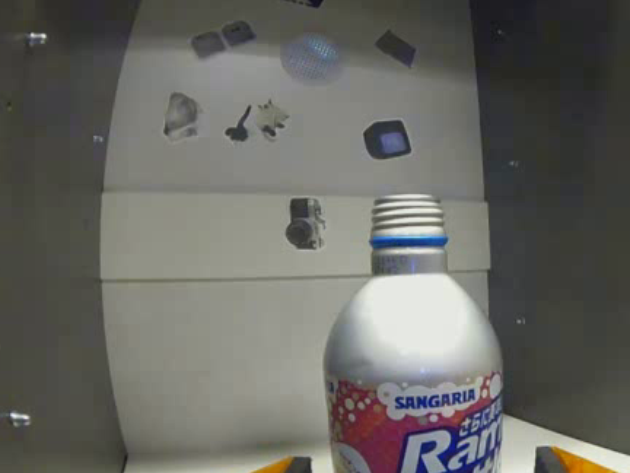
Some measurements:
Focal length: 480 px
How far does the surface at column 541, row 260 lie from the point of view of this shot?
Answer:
~361 millimeters
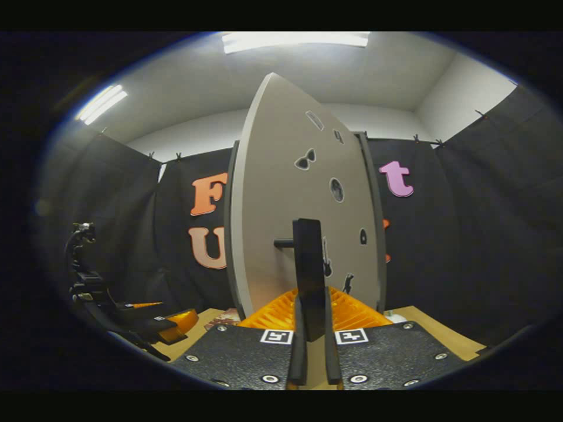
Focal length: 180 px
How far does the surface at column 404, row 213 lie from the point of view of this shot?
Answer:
~737 millimeters
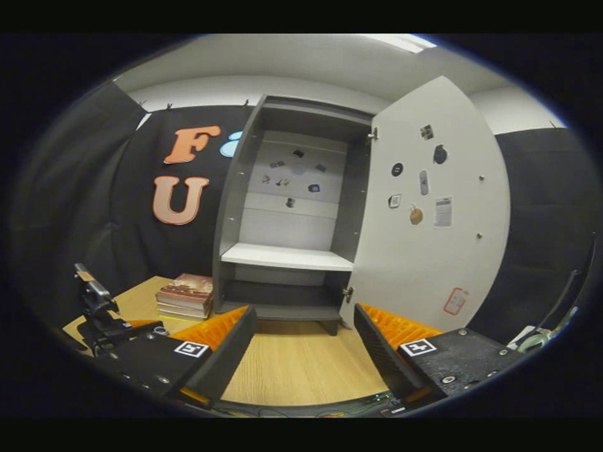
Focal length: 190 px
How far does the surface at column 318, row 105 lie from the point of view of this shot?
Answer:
~519 millimeters
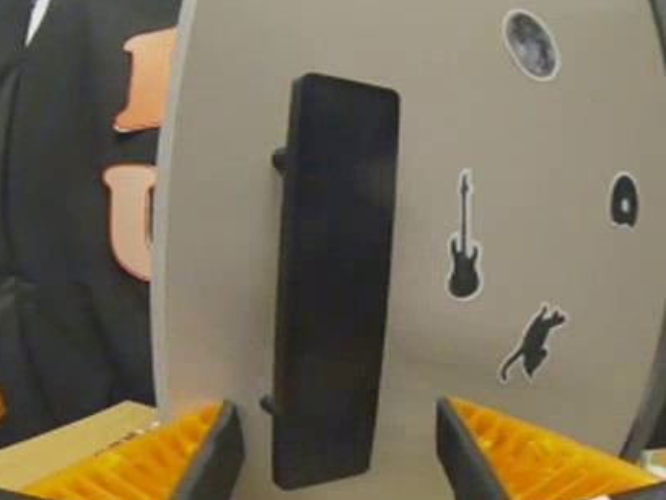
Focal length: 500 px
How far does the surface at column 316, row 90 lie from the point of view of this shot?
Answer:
~139 millimeters
